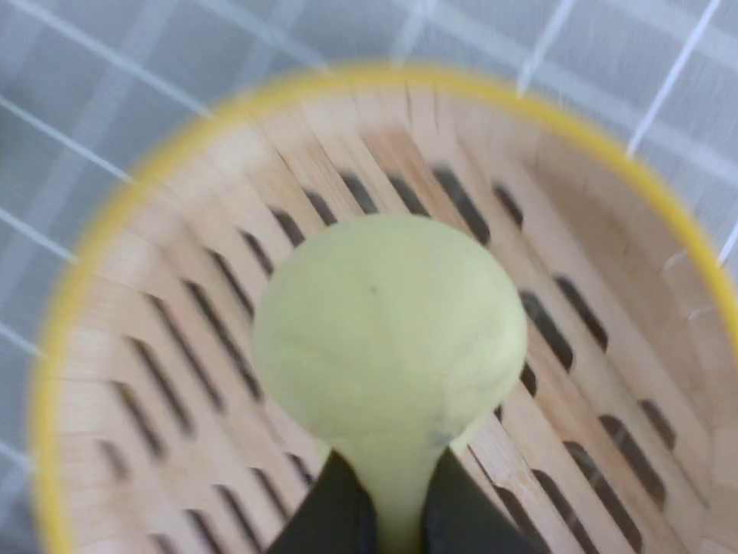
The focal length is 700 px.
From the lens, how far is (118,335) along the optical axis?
261 mm

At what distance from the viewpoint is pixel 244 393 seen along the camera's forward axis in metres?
0.262

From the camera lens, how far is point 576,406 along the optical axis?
0.811 ft

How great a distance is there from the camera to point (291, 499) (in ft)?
0.845

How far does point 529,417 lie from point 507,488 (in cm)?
2.6

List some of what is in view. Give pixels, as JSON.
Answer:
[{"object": "bun", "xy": [389, 332]}]

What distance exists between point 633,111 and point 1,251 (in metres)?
0.256

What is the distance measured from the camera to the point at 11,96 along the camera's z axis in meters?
0.288

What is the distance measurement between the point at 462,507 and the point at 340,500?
15 millimetres

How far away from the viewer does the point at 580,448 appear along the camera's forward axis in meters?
0.249

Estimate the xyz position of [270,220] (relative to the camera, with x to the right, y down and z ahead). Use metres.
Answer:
(-0.037, -0.021, 0.261)

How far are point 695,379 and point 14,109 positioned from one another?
0.282 metres

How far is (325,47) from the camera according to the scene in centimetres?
28.0

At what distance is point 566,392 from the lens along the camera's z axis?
0.812 ft

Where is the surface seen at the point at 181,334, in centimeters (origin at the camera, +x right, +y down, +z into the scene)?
(-7.1, 2.2, 26.0)
